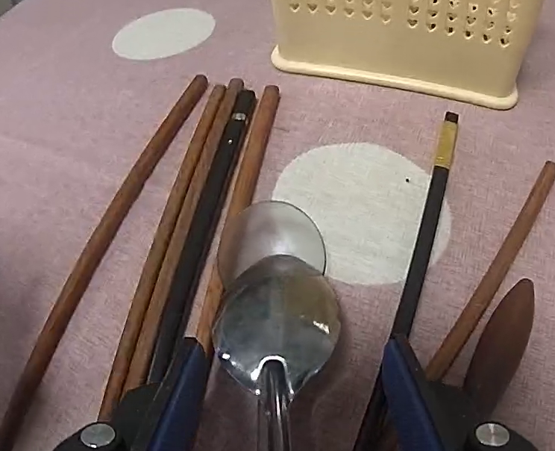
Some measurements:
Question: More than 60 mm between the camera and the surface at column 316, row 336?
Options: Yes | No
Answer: Yes

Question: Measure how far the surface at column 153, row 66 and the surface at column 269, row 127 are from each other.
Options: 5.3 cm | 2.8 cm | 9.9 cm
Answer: 9.9 cm

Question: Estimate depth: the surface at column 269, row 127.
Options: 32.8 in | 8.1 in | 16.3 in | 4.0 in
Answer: 8.1 in

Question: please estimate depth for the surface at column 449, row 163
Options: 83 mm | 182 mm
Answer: 182 mm

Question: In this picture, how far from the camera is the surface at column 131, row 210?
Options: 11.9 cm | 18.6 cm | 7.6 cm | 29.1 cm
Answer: 18.6 cm

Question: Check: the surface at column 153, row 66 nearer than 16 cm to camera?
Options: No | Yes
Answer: No

